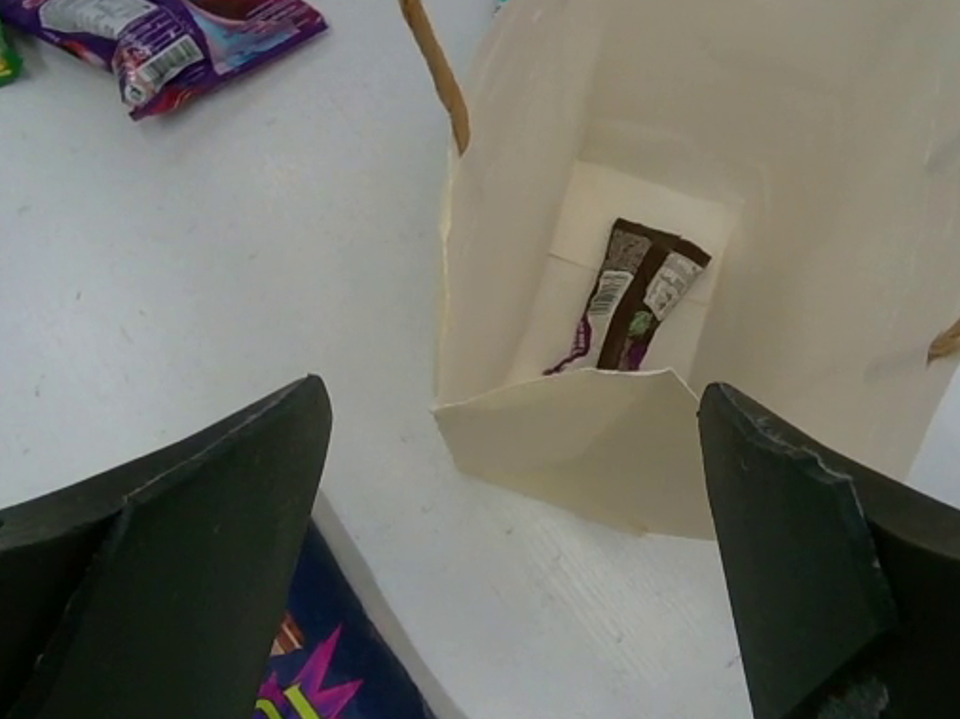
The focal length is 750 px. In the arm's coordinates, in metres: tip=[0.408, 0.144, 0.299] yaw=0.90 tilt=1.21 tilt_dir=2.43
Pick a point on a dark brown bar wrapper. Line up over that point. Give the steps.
Dark brown bar wrapper: at (630, 296)
Going straight down, the gripper lands at: (507, 423)
Offset right in the image ≈ 0.079 m
Offset up in the image ≈ 0.116 m
Image right, in the arm's axes = (cos(yaw), sin(yaw)) = (cos(0.90), sin(0.90)) = (0.622, 0.783)
Image up, in the arm's axes = (-sin(yaw), cos(yaw)) = (-0.783, 0.622)
Move = offset right × image right + offset up × image up = 0.079 × (0.622, 0.783) + 0.116 × (-0.783, 0.622) = (-0.042, 0.134) m
New position = tip + move = (0.408, 0.144) + (-0.042, 0.134) = (0.366, 0.278) m
Distance to move = √((-0.042)² + 0.134²) = 0.140 m
Lined up to begin with (within 0.02 m)? 0.140 ≥ 0.02, so no
